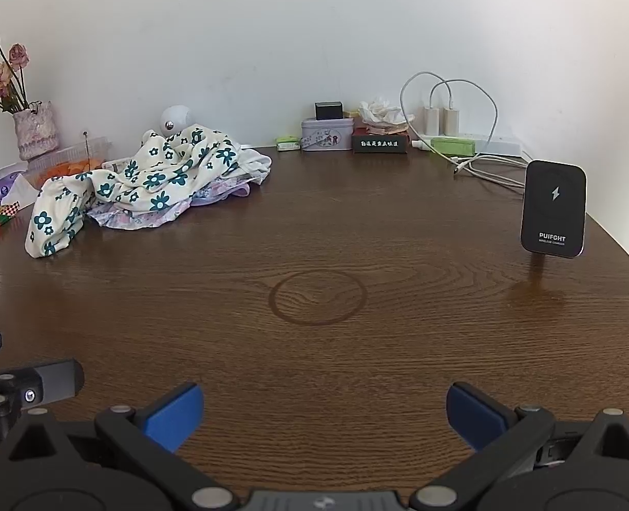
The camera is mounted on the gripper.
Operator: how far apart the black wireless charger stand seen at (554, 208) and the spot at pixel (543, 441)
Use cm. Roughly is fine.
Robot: 30
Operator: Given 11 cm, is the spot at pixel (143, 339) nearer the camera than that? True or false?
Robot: False
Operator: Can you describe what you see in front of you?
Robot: I see a mostly clear dark wooden table against a pale wall, with a crumpled floral cloth on the left and a black wireless charger on the right. Along the back are a few small boxes, a tin, and white chargers with cables, and a vase of pink flowers stands at the far left. My gripper's blue-padded fingers are at the bottom of the view.
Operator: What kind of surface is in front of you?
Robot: A dark brown wooden tabletop
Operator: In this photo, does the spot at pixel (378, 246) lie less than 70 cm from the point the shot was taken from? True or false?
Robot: True
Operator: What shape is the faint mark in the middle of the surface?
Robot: It is a round ring.
